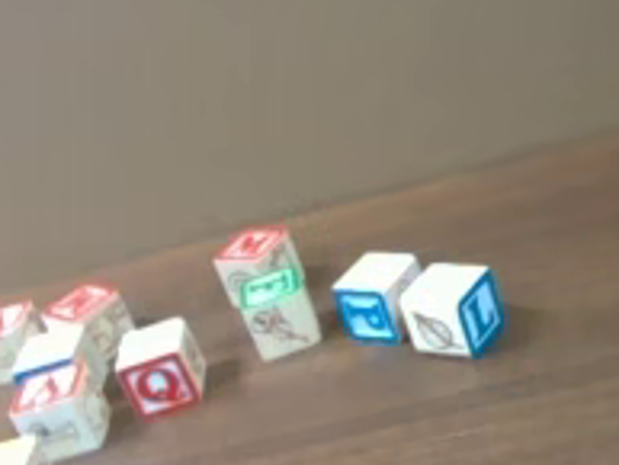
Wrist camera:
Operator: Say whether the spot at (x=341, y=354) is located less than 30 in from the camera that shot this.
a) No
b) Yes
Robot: b)
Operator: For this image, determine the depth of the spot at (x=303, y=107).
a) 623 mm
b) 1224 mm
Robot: a)
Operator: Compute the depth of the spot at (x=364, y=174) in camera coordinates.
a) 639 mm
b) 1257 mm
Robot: a)
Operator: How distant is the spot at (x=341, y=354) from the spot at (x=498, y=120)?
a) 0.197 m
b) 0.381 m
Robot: a)
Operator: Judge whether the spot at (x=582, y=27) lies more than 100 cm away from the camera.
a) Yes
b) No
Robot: b)
